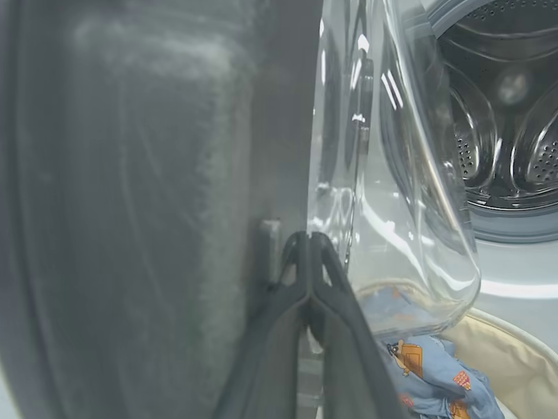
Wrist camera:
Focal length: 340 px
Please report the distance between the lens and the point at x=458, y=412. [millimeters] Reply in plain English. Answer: From the lens, the point at x=458, y=412 is about 387 mm away.
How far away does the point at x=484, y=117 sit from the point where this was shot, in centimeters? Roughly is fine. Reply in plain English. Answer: The distance from the camera to the point at x=484, y=117 is 71 cm.
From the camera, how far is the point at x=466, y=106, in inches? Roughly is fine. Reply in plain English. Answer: The distance between the lens and the point at x=466, y=106 is 29 in.
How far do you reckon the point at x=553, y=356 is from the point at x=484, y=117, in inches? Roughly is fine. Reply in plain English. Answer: From the point at x=553, y=356 to the point at x=484, y=117 it is 20 in.
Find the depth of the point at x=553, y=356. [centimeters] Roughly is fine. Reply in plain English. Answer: Seen from the camera, the point at x=553, y=356 lies at a depth of 41 cm.
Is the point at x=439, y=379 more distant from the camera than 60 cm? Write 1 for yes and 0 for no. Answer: 0
